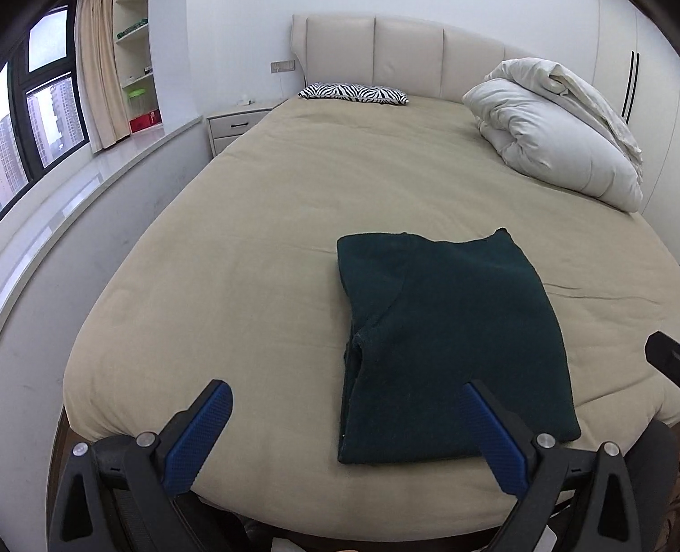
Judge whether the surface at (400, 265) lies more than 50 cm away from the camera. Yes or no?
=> no
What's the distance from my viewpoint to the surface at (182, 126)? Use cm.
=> 123.8 cm
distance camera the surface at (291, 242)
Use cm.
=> 34.7 cm
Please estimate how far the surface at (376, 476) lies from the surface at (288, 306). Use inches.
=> 7.0 in
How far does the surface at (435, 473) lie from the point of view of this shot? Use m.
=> 0.161 m
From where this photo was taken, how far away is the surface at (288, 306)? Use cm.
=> 27.3 cm
